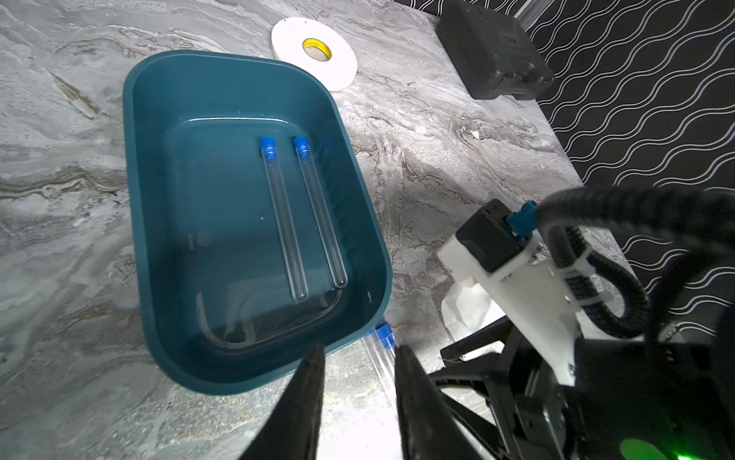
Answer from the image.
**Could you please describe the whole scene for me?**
A teal tray holding two clear tubes with blue caps sits on a grey marble-patterned surface, with a roll of white tape beyond it and a black case farther back. Part of another blue-capped clear tube is visible just outside the tray, near dark gripper fingers. On the right are black and white robotic parts with a thick dark cable, in front of a black area with wavy white lines.

**Give me a length estimate for the teal tray at (131,159). [cm] Return JSON.**
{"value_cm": 24.5}

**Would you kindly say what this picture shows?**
It shows a robot gripper over a marble-patterned surface, beside a teal tray containing clear tubes with blue caps.

